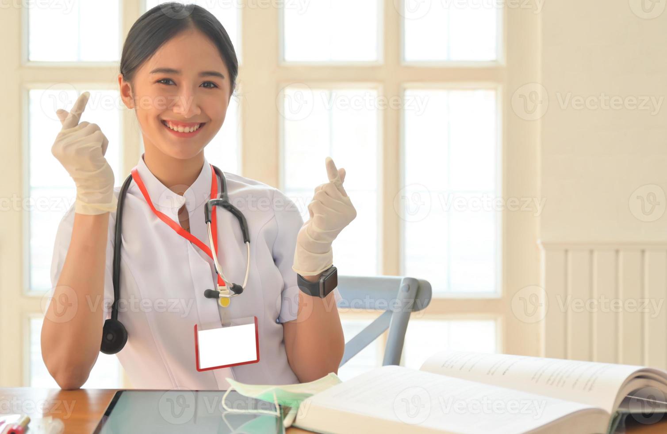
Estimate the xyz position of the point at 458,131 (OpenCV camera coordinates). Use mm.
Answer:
(597, -409, 2779)

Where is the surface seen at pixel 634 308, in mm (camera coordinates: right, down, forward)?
(1326, 401, 2566)

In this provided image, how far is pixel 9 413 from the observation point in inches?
32.5

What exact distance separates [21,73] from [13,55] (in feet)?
0.29

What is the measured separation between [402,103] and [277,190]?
4.83 feet

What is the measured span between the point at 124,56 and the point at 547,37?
1968 mm

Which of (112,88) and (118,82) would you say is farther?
(112,88)

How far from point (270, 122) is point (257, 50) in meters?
0.33

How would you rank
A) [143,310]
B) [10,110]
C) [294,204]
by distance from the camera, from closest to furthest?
[143,310] → [294,204] → [10,110]

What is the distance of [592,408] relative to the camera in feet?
2.31

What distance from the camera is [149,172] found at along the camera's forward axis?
1281 millimetres

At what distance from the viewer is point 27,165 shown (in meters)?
2.71

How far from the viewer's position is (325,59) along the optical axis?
2.78 m

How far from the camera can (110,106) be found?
9.10 feet

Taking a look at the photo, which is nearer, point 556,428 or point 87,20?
point 556,428

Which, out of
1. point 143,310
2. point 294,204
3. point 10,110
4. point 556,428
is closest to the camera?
point 556,428

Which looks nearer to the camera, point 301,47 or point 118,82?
point 118,82

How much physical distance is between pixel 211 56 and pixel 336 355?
69 centimetres

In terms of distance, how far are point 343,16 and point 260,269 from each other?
73.4 inches

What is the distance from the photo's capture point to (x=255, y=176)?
2697 millimetres

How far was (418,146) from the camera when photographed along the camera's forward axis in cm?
276

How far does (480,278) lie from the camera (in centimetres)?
280

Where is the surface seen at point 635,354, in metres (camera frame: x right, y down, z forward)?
(1.33, 0.61, 2.57)
